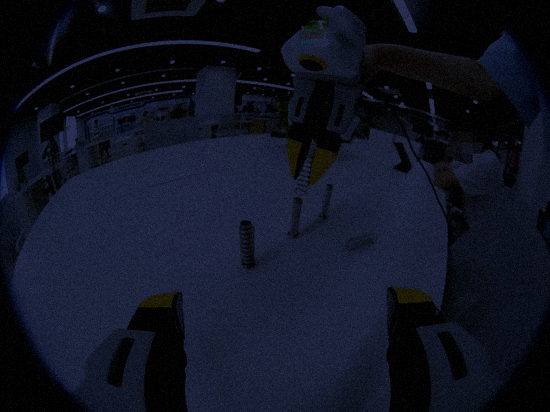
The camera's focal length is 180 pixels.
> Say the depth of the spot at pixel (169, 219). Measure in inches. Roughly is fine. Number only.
11
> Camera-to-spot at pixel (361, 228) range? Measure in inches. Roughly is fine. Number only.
11
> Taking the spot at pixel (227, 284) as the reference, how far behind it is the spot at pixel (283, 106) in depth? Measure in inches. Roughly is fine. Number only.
22
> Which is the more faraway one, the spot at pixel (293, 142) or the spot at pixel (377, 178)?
spot at pixel (377, 178)
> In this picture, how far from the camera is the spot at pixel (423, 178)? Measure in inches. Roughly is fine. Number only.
27
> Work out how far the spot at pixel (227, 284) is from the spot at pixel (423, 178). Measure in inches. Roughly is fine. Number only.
36
